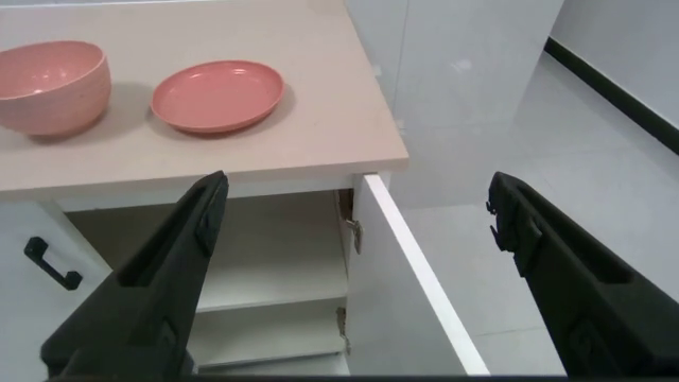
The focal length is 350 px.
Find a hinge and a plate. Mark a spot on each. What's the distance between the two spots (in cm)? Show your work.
Hinge: pixel (352, 223), depth ≈ 48.1 cm
Plate: pixel (223, 94), depth ≈ 46.7 cm
Gap across the image ≈ 24.9 cm
Depth gap = 48.1 - 46.7 = 1.4 cm
Total distance = sqrt(gap across the image^2 + depth gap^2) = sqrt(24.9^2 + 1.4^2) = 24.9 cm
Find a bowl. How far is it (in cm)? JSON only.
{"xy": [55, 73], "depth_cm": 44.1}
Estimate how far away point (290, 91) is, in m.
0.467
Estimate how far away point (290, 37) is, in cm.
59.4
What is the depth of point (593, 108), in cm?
172.0
